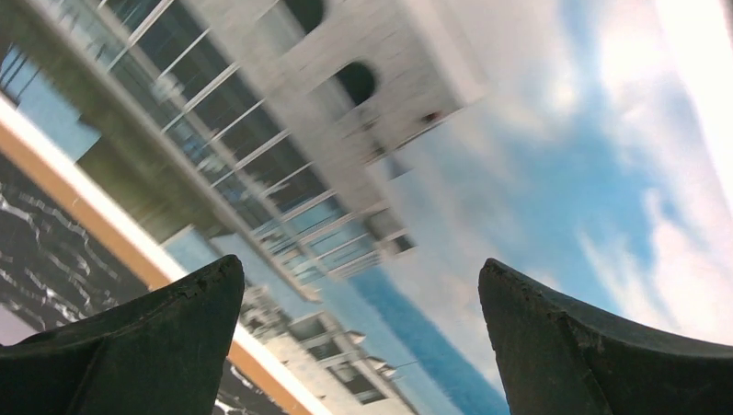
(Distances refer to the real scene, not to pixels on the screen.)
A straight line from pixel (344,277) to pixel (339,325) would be 4.2 centimeters long.
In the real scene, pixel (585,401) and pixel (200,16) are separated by 19.1 centimeters, point to point.
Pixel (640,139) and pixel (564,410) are 12.3 centimeters apart.
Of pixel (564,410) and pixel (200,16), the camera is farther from pixel (200,16).
